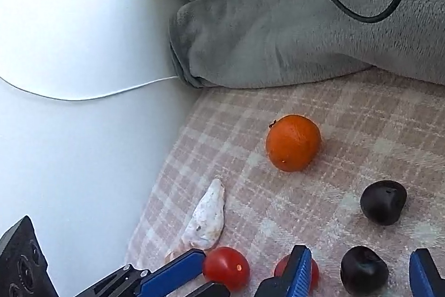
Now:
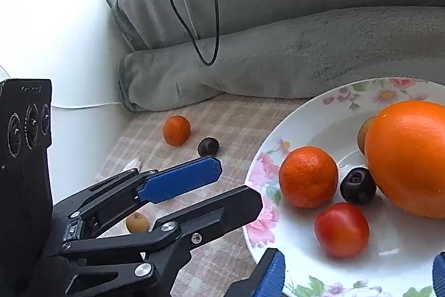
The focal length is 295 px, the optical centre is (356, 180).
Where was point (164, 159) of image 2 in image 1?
[268, 191]
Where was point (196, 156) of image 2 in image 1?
[348, 206]
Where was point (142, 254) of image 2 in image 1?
moved
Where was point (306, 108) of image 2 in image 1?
out of view
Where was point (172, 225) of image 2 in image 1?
moved
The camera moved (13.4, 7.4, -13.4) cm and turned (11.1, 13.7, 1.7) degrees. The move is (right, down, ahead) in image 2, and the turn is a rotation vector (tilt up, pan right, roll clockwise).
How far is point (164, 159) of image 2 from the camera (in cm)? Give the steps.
Match in image 1: (268, 191)
Lens distortion: too large to triangulate
Estimated depth ≈ 30.7 cm
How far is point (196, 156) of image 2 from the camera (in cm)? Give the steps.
Match in image 1: (348, 206)
Lens distortion: too large to triangulate
Estimated depth ≈ 29.1 cm
